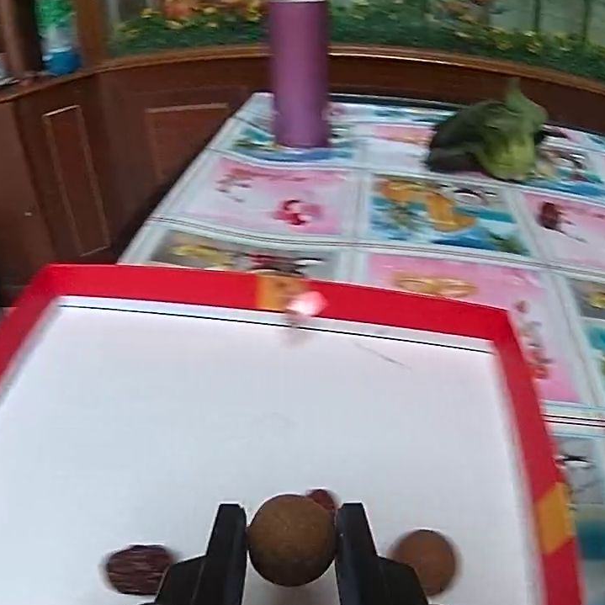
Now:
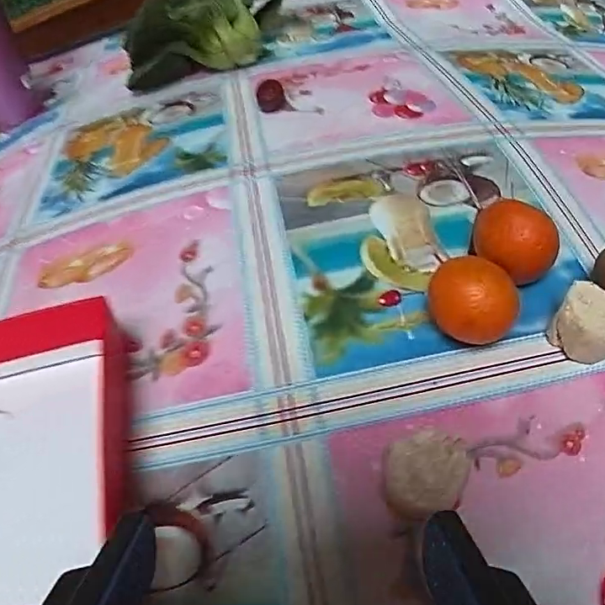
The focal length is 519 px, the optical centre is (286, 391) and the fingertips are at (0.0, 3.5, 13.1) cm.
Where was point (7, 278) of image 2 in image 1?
[359, 268]
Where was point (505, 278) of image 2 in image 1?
out of view
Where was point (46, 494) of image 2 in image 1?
[451, 429]
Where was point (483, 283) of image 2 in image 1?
out of view
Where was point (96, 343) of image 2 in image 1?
[490, 343]
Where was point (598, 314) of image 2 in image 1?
out of view
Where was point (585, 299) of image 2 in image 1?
out of view
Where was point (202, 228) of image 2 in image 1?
[525, 293]
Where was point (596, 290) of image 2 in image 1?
out of view
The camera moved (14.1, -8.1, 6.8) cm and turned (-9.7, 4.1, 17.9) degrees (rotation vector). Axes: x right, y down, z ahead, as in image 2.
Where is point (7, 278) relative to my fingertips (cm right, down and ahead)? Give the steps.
In image 1: (359, 268)
Lens distortion: too large to triangulate
Depth by eye ≈ 24.9 cm
Right of the camera ≈ -15.2 cm
Down from the camera ≈ -6.2 cm
From the fingertips = (right, down, depth) − fingertips = (-15.2, -6.2, 24.9) − (0.0, 3.5, 13.1) = (-15.2, -9.7, 11.8) cm
Would the fingertips close on that exact spot? no
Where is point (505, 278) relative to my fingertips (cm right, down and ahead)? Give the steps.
In image 1: out of view, so can't triangulate
Depth by eye ≈ 16.2 cm
Right of the camera ≈ 7.4 cm
Down from the camera ≈ -3.8 cm
From the fingertips = (right, down, depth) − fingertips = (7.4, -3.8, 16.2) − (0.0, 3.5, 13.1) = (7.4, -7.3, 3.1) cm
Would the fingertips close on that exact spot? no
